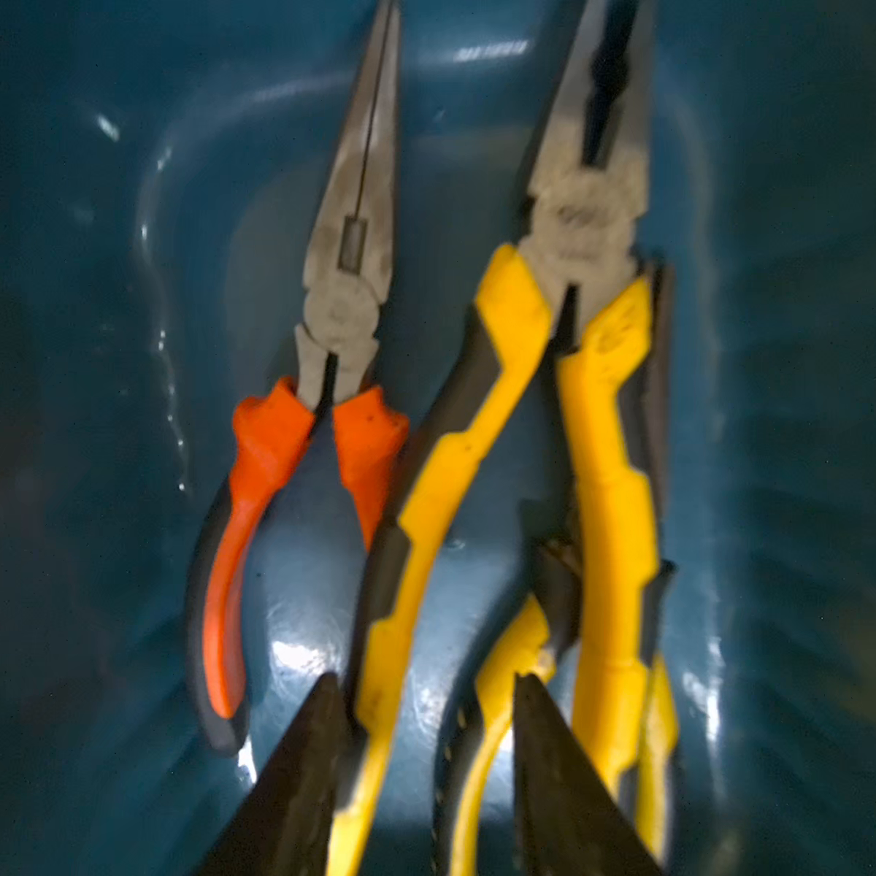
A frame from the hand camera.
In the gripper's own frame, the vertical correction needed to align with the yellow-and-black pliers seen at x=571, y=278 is 6.9 centimeters up.
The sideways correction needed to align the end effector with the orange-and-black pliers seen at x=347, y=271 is 1.6 centimeters to the left.
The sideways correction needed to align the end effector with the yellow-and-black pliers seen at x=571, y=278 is 2.8 centimeters to the right.
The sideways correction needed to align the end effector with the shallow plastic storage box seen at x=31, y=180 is 7.1 centimeters to the left.
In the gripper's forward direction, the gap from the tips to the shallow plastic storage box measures 3.5 centimeters.
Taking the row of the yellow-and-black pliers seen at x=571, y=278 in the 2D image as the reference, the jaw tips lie below it.
